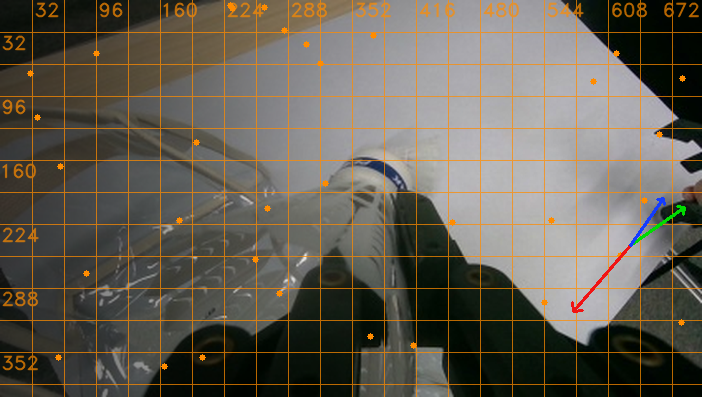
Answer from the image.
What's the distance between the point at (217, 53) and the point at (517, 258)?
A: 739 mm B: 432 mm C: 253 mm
B
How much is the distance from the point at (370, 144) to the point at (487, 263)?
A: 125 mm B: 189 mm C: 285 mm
B
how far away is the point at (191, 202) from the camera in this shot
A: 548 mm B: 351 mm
B
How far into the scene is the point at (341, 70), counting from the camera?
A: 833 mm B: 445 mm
B
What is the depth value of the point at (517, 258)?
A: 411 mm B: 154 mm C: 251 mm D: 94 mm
A
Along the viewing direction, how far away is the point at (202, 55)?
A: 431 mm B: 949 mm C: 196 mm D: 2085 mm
A
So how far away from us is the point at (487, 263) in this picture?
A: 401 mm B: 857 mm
A
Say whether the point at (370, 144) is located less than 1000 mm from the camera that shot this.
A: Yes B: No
A
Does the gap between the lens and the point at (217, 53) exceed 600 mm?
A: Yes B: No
B
